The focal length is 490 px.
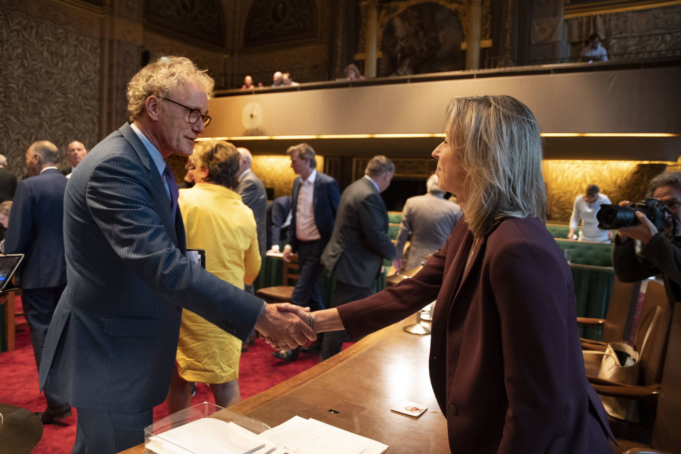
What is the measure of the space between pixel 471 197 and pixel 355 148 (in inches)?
400

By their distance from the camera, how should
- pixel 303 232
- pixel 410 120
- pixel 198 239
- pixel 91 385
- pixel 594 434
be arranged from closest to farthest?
pixel 594 434 < pixel 91 385 < pixel 198 239 < pixel 303 232 < pixel 410 120

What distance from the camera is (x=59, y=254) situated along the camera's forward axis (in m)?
3.34

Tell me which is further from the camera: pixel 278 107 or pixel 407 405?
pixel 278 107

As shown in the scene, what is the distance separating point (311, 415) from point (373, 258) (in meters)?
2.57

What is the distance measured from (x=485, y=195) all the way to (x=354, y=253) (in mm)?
2800

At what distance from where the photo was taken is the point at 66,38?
34.6 feet

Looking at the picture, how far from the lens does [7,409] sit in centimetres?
176

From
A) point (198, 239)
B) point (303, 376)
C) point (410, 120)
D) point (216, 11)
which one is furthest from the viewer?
point (216, 11)

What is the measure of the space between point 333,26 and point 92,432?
12790 mm

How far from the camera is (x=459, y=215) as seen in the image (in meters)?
4.46

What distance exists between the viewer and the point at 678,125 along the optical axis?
693 centimetres

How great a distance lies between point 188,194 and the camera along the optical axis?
8.08ft

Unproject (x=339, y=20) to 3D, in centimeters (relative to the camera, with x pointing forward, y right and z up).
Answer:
(1255, -1, 530)

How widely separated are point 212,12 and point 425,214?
11.9 metres

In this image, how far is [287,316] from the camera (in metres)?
1.63

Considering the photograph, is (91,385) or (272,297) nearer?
(91,385)

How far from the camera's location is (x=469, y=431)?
1.00 m

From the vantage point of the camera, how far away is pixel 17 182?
685 cm

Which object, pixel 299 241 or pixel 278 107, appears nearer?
pixel 299 241

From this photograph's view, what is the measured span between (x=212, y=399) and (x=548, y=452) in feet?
9.17

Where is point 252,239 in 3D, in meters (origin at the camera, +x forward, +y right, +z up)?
(2.60, -0.47, -0.07)

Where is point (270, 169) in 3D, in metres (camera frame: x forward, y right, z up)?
(14.12, -2.01, 1.65)
